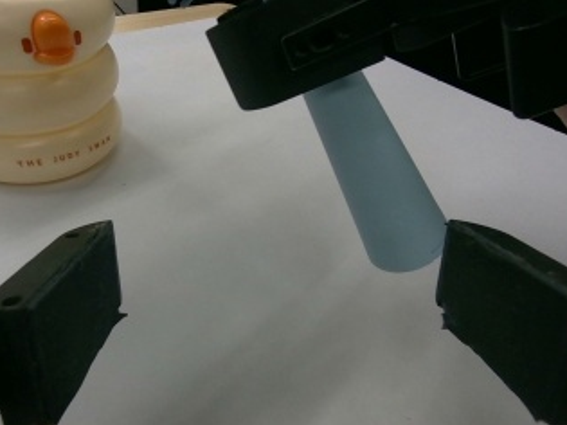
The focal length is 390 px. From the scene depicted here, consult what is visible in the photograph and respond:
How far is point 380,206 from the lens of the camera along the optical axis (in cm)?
13.0

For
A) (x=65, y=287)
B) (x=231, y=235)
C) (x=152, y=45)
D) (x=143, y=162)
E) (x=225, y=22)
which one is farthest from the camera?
(x=152, y=45)

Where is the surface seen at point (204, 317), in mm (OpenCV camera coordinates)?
(-37, 49, 180)

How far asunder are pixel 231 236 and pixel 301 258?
4.1 centimetres

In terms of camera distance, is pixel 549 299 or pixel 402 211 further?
pixel 402 211

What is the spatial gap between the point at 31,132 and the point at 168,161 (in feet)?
0.282

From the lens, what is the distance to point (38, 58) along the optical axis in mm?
163

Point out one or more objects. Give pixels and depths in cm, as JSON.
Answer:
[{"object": "brush", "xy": [380, 186], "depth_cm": 12.7}, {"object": "duck holder", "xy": [9, 85], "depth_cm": 17.0}]

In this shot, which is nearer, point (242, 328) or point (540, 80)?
point (540, 80)

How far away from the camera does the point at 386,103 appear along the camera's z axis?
379 mm

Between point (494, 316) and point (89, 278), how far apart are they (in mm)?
82

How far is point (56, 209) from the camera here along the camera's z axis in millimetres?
205

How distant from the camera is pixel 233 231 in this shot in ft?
0.733

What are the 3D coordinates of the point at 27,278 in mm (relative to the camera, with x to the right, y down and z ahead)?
(-44, 11, 63)

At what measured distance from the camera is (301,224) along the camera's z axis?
0.788 feet

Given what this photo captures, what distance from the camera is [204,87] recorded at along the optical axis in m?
0.337

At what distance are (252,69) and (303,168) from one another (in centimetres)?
18.8

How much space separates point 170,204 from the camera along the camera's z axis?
228mm
